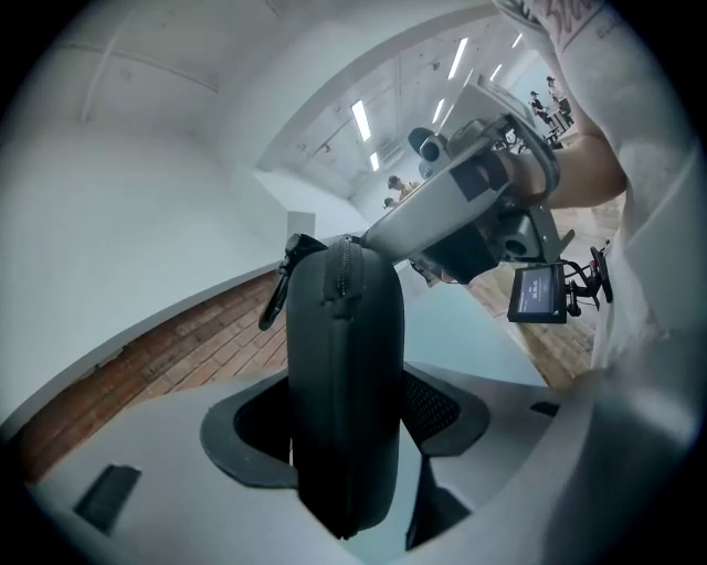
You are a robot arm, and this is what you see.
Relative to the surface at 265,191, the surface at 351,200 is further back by 2.90 metres.
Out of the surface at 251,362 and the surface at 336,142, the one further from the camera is the surface at 336,142.
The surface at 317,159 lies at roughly 2.17 metres from the camera.
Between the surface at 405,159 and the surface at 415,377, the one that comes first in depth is the surface at 415,377.
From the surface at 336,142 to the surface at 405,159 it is 1.93 metres.
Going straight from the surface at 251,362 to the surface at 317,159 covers 2.71 metres.
